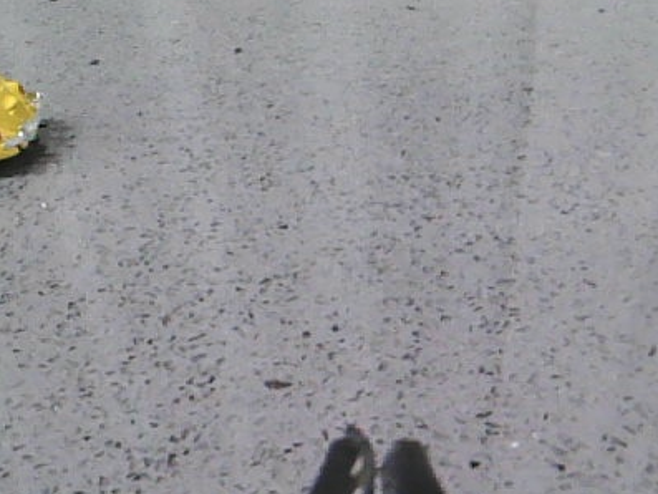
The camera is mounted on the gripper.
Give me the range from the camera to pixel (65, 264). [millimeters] Roughly 235 millimeters
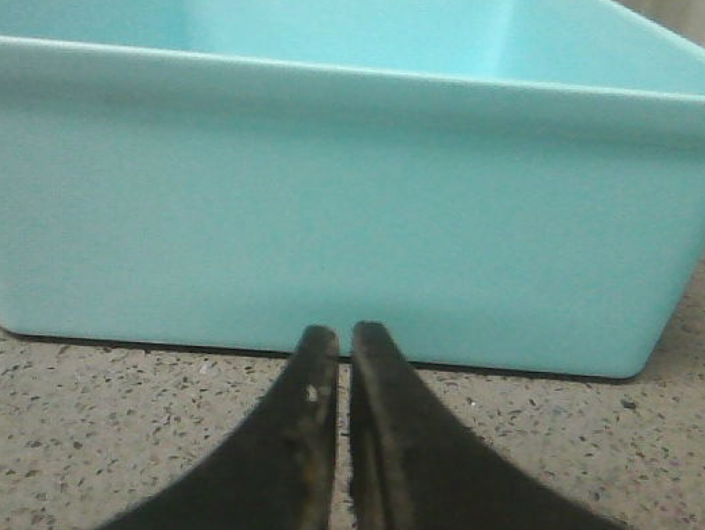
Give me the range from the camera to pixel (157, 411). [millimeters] Roughly 206 millimeters
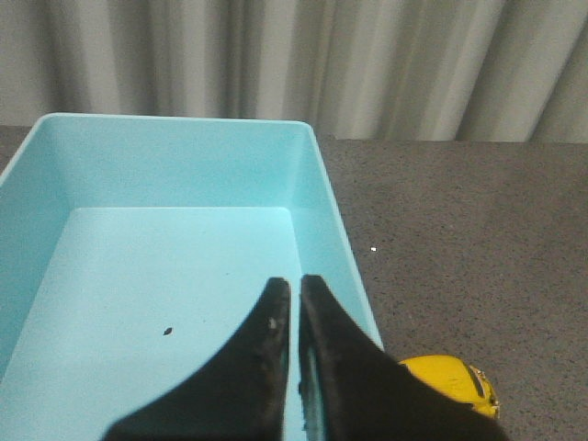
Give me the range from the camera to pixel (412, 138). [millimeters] Roughly 669 millimeters
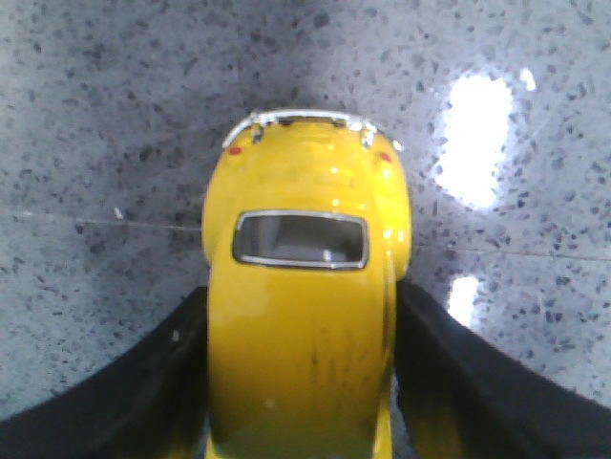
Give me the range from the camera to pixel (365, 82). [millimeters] Roughly 110 millimeters
